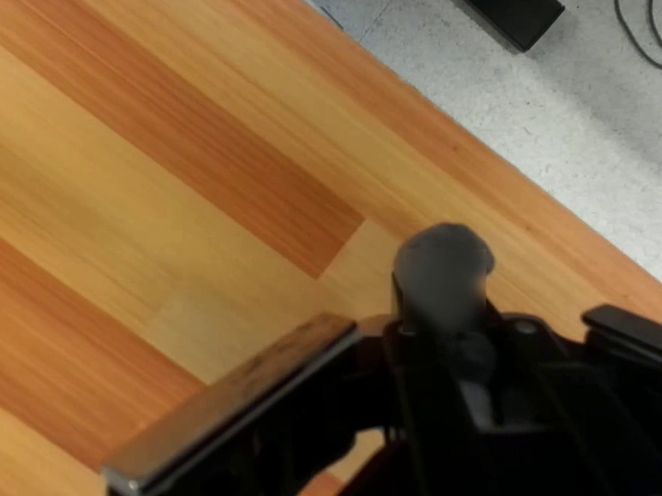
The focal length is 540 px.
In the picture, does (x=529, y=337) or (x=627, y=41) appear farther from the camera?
(x=627, y=41)

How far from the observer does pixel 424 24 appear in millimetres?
800

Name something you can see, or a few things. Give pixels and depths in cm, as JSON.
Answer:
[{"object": "bear plush toy", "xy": [444, 273], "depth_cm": 16.1}]

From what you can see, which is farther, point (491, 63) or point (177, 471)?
point (491, 63)

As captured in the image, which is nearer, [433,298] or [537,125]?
[433,298]

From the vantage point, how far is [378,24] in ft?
2.645

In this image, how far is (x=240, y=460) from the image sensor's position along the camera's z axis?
9.0 cm

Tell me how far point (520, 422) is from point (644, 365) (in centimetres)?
2.8

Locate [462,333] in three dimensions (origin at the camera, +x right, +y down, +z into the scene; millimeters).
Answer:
(33, 21, 134)

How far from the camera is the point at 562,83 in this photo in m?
0.802

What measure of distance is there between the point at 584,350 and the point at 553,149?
30.54 inches

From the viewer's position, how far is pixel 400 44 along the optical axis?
31.91 inches

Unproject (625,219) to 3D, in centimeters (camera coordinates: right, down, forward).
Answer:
(45.9, -4.4, 83.5)

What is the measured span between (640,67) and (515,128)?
0.647 feet

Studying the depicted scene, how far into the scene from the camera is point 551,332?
0.129 m

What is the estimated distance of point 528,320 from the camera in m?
0.134

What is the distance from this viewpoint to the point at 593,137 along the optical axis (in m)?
0.814

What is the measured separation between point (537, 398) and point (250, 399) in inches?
2.14
